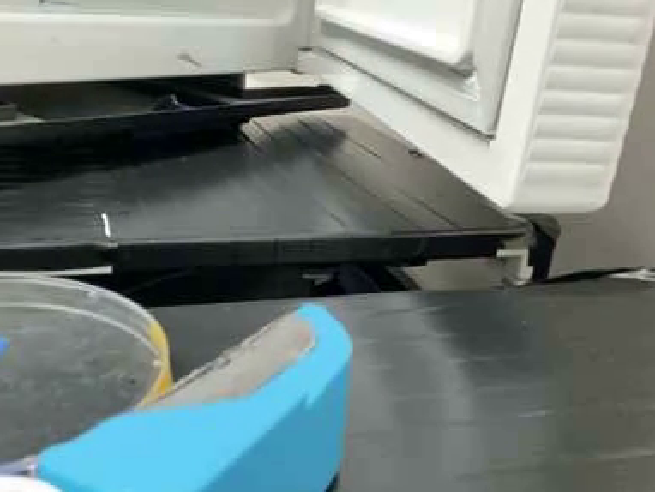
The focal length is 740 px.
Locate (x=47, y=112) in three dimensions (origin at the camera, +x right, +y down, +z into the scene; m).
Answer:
(-0.154, -0.074, 0.398)

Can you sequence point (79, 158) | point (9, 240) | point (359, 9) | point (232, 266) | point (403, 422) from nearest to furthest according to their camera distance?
1. point (403, 422)
2. point (9, 240)
3. point (232, 266)
4. point (79, 158)
5. point (359, 9)

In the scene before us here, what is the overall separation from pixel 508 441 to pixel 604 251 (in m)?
0.262

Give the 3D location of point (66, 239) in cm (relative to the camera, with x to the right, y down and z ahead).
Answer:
(-10.3, -0.3, 28.7)

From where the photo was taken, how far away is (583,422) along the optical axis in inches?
7.59

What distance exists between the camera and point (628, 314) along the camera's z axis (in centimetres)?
25.9

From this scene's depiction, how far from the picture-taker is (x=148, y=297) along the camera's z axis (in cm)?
30.0

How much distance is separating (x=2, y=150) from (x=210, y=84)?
0.161m

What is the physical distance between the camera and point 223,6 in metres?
0.550

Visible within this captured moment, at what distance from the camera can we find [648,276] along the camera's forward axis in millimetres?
294

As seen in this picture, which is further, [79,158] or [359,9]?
[359,9]

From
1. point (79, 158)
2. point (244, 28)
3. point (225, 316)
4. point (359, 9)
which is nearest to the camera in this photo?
point (225, 316)

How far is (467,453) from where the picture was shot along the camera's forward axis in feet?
0.571

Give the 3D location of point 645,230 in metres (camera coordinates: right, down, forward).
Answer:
(0.156, -0.008, 0.391)

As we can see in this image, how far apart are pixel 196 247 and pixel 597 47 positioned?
159 mm

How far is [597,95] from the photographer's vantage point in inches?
9.58

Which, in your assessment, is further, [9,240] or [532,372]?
[9,240]

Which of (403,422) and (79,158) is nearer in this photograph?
(403,422)

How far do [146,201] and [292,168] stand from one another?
100 millimetres

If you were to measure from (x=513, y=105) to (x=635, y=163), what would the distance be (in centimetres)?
17.2

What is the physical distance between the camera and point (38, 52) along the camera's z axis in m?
0.377

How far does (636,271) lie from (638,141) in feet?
0.392

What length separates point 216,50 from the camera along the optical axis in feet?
1.562
